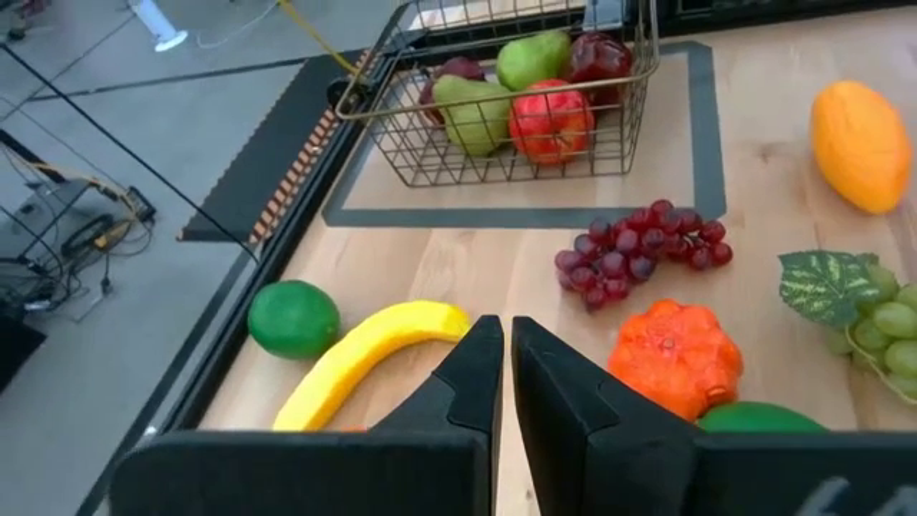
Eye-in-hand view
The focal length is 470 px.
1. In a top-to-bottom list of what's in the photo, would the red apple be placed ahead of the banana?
yes
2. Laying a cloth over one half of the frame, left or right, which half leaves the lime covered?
left
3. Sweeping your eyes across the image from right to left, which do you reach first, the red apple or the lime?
the red apple
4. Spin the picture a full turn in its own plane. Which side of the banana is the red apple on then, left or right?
right
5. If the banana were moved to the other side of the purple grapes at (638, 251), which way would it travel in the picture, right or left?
right
